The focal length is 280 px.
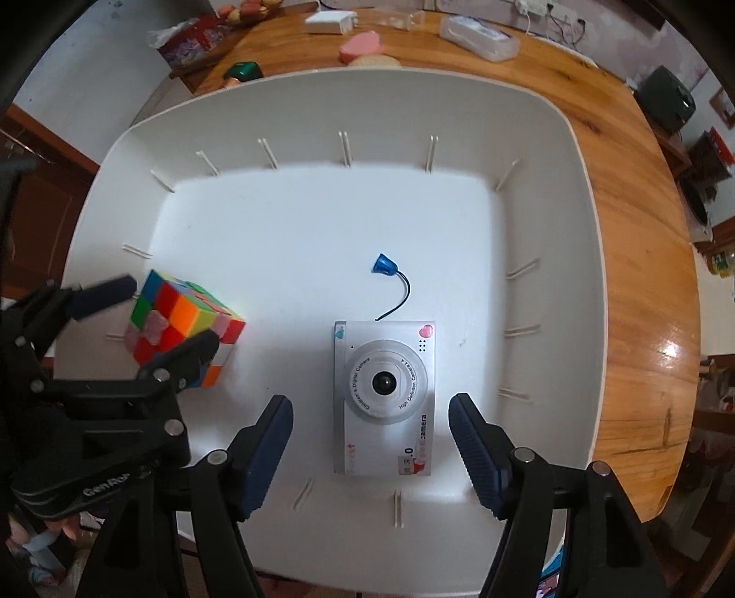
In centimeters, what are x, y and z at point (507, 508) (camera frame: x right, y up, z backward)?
(3.8, -5.2, -6.1)

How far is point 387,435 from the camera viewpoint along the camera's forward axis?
0.459 feet

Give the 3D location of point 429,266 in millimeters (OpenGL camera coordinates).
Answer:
(34, 35, -165)

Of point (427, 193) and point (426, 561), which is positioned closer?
point (426, 561)

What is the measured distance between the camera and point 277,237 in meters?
0.174

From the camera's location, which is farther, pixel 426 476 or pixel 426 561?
pixel 426 476

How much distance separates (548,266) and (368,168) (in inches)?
5.20

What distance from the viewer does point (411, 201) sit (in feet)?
0.559

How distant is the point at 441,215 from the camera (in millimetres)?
168

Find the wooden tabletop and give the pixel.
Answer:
(633, 193)

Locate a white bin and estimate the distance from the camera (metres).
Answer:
(542, 137), 0.119 metres

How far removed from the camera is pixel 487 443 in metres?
0.080

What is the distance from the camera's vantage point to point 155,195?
175mm

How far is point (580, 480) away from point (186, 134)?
0.958 feet

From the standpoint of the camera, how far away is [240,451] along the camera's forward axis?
2.95 inches

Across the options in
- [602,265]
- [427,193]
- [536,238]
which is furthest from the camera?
[427,193]

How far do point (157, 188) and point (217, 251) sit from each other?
0.341ft

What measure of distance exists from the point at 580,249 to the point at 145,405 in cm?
19.4

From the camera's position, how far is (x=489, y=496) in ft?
0.226
